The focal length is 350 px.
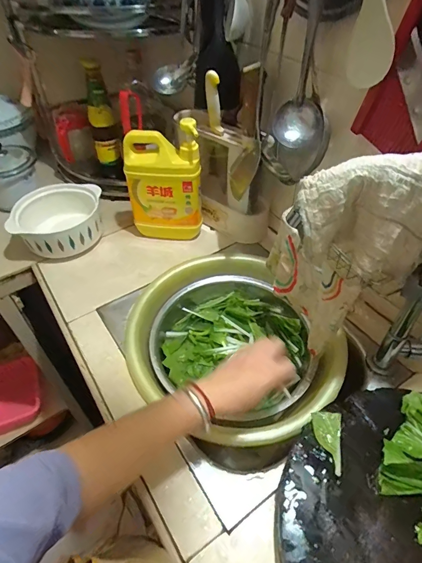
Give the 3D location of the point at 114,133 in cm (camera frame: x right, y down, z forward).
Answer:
(-24.4, -37.5, 89.7)

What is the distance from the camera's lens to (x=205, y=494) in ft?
1.479

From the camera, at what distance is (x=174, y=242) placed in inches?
31.34

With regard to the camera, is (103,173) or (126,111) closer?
(126,111)

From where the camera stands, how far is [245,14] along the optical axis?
0.558 m

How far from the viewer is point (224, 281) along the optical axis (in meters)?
0.752

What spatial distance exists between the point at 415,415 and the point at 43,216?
799 millimetres

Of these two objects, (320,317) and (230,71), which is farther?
(230,71)

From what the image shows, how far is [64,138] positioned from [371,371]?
0.832 m

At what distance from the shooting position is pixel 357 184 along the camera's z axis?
349 millimetres

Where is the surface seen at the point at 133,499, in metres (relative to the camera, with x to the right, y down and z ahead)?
(-0.096, 0.270, 0.438)

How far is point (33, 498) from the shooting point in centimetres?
28.4

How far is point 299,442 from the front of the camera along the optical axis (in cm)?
45.9

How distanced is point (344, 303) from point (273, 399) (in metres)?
0.247

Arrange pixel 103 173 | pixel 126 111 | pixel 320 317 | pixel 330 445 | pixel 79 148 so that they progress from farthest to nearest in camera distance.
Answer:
pixel 103 173 > pixel 79 148 > pixel 126 111 > pixel 320 317 > pixel 330 445

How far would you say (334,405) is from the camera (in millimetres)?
491

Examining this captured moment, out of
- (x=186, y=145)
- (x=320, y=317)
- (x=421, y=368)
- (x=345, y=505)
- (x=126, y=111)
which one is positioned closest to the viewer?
(x=345, y=505)

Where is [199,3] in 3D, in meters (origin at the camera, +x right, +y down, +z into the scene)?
(-0.018, -0.436, 0.556)

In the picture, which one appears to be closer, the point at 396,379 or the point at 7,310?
the point at 396,379

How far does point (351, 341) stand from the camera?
1.983 ft

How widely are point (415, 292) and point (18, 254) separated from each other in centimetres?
74.3

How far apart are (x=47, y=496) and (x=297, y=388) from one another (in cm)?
40.3

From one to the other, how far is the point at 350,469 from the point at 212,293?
418mm
